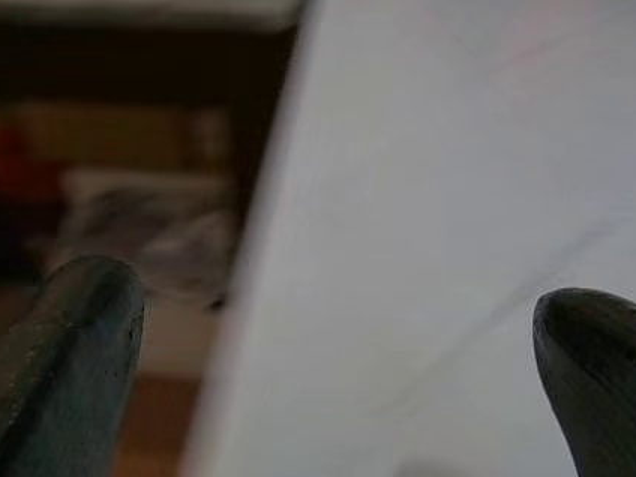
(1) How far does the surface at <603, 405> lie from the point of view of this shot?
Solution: It's 0.082 m away.
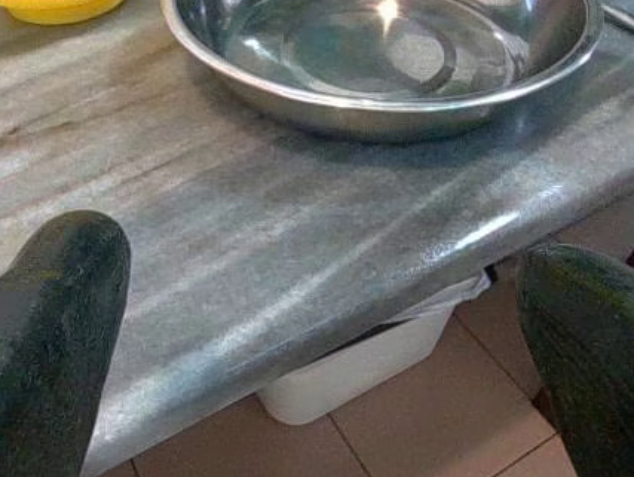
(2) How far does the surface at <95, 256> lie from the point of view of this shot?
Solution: It's 0.085 m away.
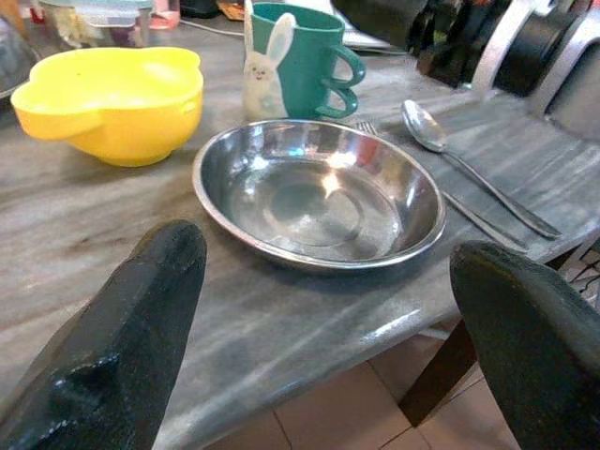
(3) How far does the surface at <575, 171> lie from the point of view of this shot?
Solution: It's 0.383 m away.
